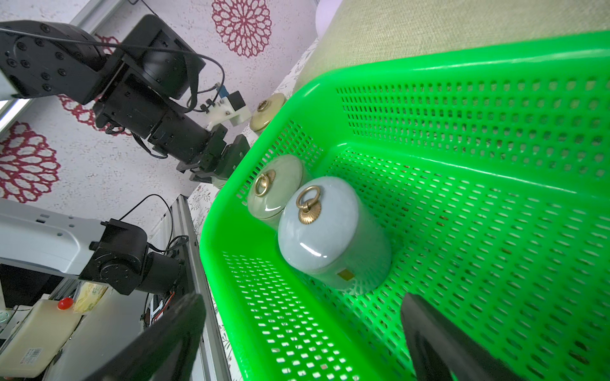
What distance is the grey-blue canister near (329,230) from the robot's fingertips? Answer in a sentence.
I estimate 7.2 centimeters.
